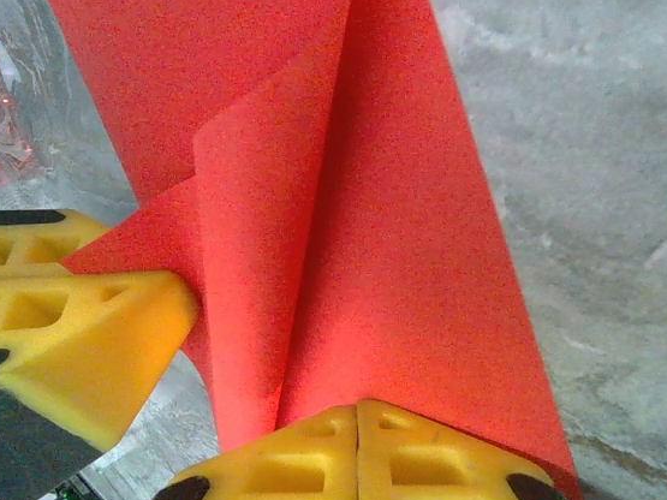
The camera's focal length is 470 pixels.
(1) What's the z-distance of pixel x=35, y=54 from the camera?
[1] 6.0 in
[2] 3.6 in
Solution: [1]
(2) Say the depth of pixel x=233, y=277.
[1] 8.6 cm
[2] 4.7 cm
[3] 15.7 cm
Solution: [1]
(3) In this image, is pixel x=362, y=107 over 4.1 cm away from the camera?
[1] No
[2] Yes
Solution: [2]
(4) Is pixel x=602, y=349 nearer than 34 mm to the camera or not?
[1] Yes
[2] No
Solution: [2]
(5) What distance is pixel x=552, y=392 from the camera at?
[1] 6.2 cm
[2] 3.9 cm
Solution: [1]
